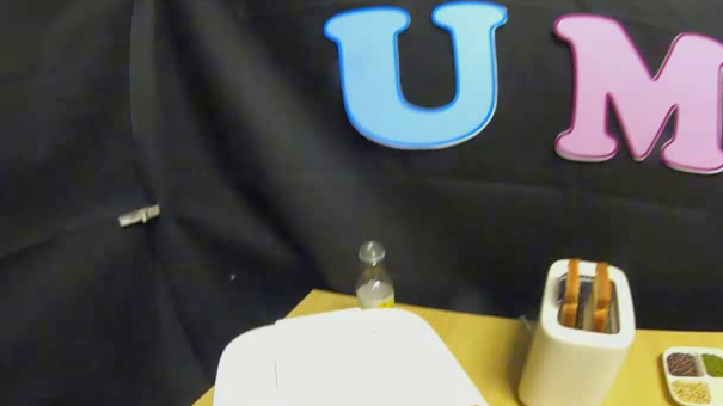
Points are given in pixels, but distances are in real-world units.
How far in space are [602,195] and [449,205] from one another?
27.9 cm

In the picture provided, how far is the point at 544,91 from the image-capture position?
1.830 ft

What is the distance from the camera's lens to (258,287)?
863 mm

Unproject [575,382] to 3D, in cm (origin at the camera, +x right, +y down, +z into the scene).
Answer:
(27.1, 24.8, 37.3)

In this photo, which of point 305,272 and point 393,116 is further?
point 305,272

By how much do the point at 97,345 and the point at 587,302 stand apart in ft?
3.195

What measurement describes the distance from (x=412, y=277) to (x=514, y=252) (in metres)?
0.207

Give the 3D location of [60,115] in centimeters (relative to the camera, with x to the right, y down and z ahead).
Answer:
(-63.3, -23.5, 60.4)

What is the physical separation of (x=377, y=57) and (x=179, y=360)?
0.962 m

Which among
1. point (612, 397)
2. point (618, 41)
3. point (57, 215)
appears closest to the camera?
point (612, 397)

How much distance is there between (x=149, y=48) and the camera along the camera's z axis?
727 millimetres

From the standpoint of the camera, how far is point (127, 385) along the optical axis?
2.369ft

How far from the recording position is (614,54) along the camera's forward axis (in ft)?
1.596

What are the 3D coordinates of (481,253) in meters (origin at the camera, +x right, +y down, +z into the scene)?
(0.221, 0.103, 0.675)

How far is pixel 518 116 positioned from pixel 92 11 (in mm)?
946

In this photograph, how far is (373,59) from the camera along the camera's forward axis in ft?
2.112

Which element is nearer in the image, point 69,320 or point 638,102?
point 638,102

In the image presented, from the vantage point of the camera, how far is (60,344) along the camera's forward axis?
1.935ft

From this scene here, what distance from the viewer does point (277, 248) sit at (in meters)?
0.820

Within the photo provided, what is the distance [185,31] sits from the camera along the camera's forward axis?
71.2 centimetres

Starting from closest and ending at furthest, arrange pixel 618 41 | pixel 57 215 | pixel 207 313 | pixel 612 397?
1. pixel 612 397
2. pixel 618 41
3. pixel 57 215
4. pixel 207 313

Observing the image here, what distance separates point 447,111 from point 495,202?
0.197 m

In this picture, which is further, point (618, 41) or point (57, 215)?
point (57, 215)
